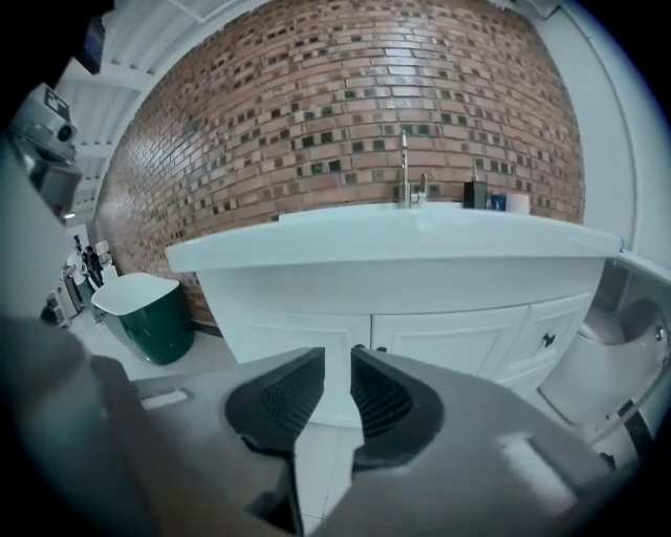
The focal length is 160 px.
**Where in the image do you see a sink, and how far from the camera (in m)? (Use "absent" if it's out of view.)**
x=420, y=249, 0.14 m

**How much extra distance from the camera does the cabinet door seen at x=451, y=337 have compared with pixel x=296, y=367? Use m. Round it. (Use "absent" if it's out of view.)**
~0.14 m

**Tell me the distance from the viewpoint to pixel x=427, y=267. Use m. Round it.**
~0.19 m

